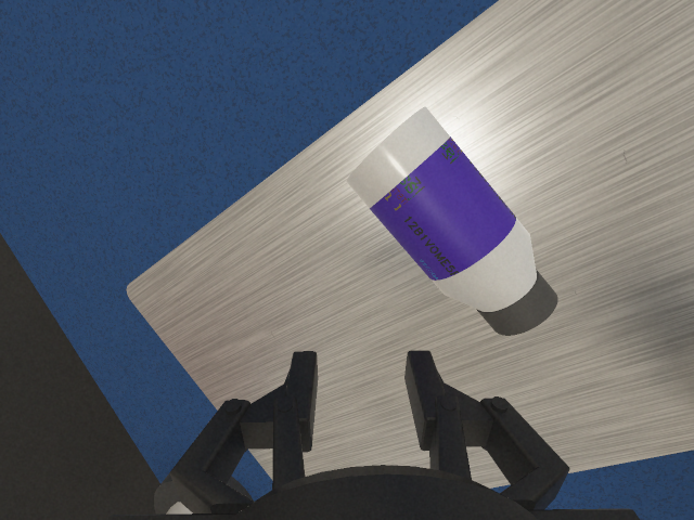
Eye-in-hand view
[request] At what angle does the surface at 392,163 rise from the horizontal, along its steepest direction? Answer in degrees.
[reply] 1 deg
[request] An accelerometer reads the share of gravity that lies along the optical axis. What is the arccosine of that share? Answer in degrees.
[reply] 24 deg
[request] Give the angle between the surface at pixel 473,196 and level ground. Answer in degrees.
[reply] 41 deg
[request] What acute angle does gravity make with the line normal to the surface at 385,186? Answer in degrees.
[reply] 20 deg
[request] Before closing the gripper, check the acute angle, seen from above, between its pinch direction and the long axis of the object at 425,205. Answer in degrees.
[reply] 47 deg
